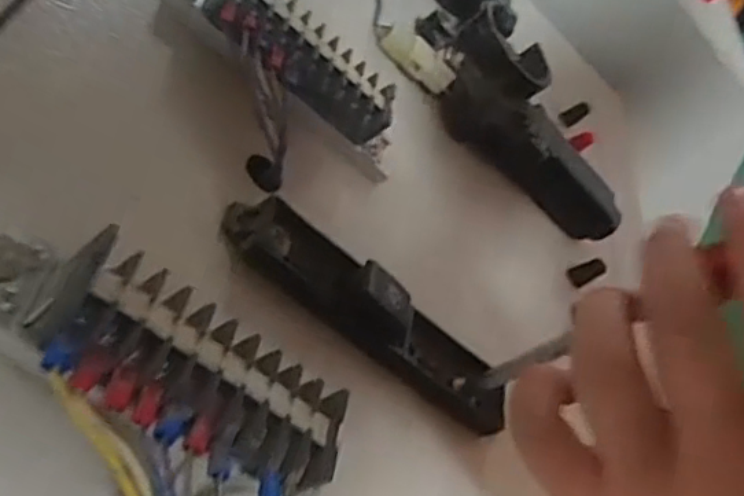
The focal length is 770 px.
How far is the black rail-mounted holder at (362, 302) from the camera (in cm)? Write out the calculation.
Opposite edges: (228, 207), (503, 414)
Actual span ≈ 13.1 cm
Span in the image = √((503 − 228)² + (414 − 207)²) = 344 px
Depth = focal length × actual span / span in the image = 770 × 13.1 / 344 = 29.3 cm
